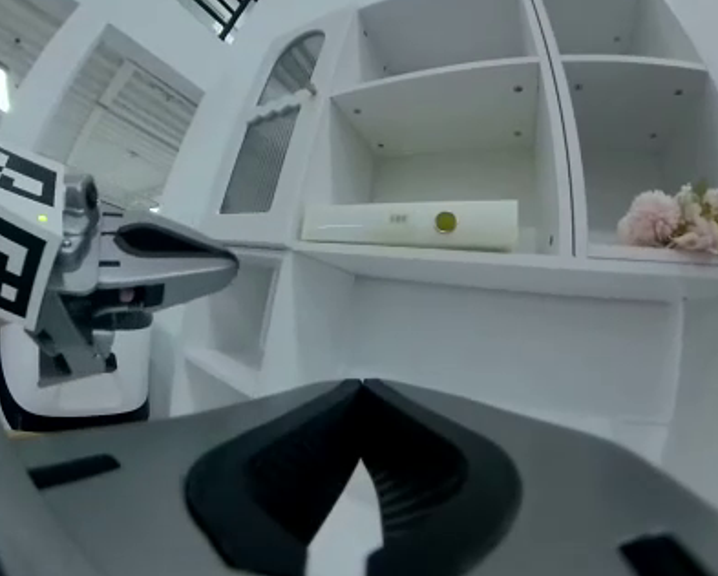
[INFO] the spot at pixel (474,50) depth value: 54 centimeters
[INFO] camera-nearest of the spot at pixel (216,147) and the spot at pixel (583,353): the spot at pixel (583,353)
[INFO] deeper of the spot at pixel (348,311) and the spot at pixel (591,386): the spot at pixel (348,311)
[INFO] the spot at pixel (298,359) camera distance: 50 centimeters
